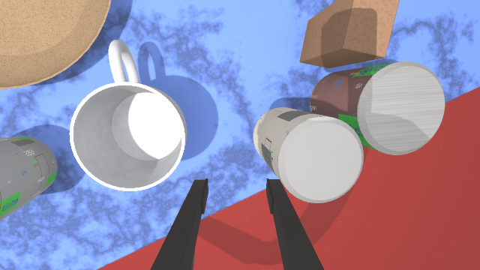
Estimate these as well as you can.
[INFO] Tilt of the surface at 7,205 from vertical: 1°
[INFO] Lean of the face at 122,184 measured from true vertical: 2°
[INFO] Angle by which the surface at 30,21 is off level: 0°
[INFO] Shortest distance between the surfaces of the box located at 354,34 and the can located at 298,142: 5.2 cm
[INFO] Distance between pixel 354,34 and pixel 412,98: 6.7 cm
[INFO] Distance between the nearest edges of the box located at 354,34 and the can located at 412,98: 0.6 cm
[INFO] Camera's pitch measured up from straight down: 11°
